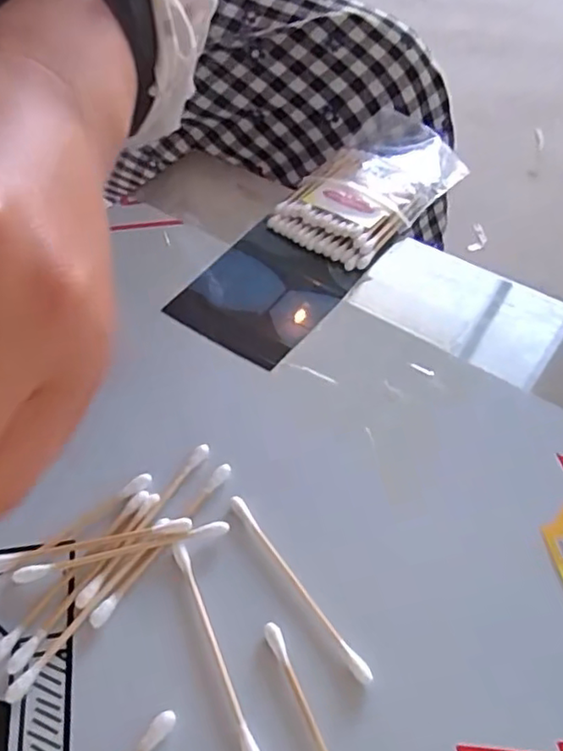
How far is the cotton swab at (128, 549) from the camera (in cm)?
20.7
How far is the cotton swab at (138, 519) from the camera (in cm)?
21.5
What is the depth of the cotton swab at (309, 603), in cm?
20.1
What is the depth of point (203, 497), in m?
0.208
